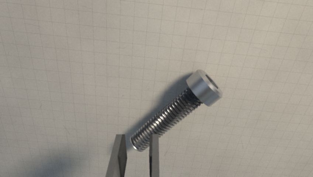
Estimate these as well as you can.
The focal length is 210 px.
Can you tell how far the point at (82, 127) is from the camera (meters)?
0.174 meters.
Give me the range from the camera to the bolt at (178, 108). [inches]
5.6 inches.
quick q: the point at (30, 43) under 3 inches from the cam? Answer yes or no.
No.
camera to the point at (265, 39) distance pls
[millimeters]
138 millimeters.
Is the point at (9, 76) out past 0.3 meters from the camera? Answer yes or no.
No.
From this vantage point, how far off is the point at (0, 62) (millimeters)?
147 millimeters.
